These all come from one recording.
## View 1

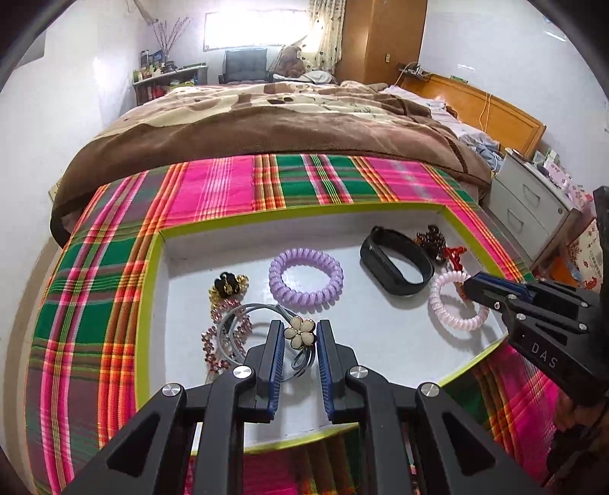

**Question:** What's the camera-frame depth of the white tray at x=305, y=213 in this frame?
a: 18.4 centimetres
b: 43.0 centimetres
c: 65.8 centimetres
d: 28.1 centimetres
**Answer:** a

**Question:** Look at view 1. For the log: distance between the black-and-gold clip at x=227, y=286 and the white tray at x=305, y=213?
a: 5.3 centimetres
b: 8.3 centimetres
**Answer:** b

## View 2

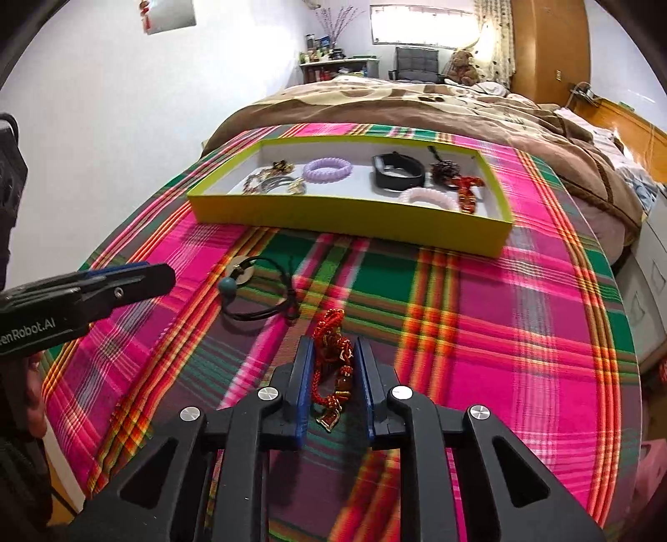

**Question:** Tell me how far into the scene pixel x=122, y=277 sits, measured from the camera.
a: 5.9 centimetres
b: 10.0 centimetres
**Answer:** b

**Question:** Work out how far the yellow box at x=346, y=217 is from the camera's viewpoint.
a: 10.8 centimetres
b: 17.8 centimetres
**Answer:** b

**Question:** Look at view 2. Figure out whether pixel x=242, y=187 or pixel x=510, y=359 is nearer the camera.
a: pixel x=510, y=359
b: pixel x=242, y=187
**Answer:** a

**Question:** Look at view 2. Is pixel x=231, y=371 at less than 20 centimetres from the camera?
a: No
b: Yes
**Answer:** b

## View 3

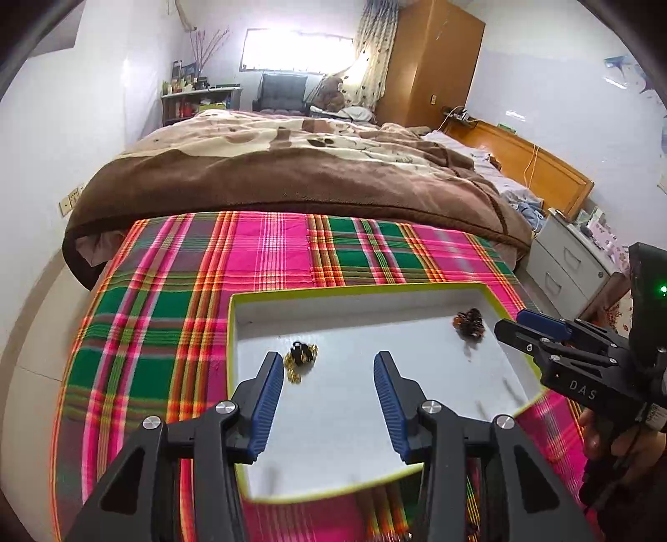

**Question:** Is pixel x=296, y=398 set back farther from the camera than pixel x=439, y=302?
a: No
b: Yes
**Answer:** a

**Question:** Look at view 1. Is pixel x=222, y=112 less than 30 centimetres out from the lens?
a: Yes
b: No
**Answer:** b

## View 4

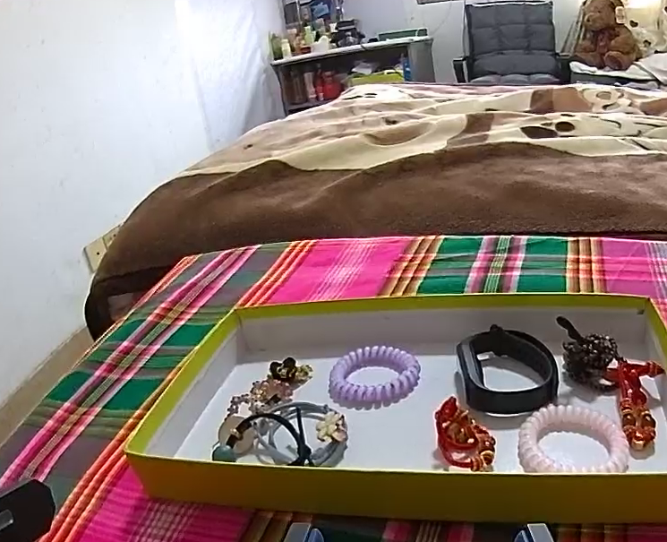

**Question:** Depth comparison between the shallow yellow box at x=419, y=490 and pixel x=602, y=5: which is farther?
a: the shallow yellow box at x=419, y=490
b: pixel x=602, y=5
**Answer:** b

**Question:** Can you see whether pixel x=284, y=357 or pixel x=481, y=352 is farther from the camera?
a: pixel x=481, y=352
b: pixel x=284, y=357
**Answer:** b

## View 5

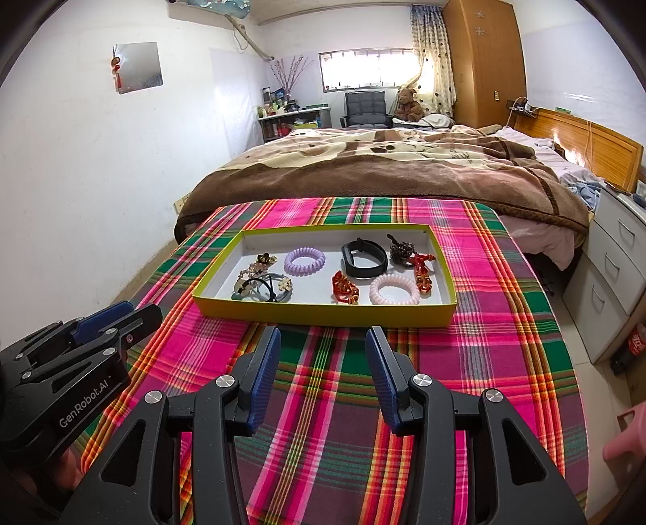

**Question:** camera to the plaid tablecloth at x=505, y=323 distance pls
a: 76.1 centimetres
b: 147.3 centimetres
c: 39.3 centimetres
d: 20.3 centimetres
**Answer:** d

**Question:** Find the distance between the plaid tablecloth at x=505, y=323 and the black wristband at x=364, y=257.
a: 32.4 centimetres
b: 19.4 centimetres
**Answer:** b

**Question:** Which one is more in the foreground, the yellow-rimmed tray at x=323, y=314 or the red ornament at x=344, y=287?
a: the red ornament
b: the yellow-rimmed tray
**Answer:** b

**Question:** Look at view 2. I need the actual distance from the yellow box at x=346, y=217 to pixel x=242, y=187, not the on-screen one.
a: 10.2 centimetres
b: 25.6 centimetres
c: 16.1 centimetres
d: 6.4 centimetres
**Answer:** c

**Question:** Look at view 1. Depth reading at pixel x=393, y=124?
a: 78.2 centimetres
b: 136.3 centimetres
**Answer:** a

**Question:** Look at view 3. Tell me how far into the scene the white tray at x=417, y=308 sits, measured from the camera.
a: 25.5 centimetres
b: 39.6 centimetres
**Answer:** a

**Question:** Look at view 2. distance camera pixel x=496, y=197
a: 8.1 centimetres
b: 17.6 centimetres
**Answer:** b

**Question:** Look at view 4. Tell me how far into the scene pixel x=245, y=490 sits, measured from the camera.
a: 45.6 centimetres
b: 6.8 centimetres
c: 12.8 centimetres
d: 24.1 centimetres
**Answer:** d

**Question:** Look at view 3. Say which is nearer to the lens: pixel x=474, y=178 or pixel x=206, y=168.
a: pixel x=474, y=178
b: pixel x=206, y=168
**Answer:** b

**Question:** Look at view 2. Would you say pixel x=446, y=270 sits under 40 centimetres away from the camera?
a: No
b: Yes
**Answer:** b

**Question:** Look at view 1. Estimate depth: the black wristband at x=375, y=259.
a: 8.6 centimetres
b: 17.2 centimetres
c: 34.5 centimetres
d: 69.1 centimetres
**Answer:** b

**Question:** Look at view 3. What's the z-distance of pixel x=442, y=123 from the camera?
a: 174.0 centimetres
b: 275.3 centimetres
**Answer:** a

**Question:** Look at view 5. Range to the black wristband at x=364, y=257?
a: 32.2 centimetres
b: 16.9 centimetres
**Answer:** a

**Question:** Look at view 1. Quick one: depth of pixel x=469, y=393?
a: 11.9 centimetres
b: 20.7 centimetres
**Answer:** a

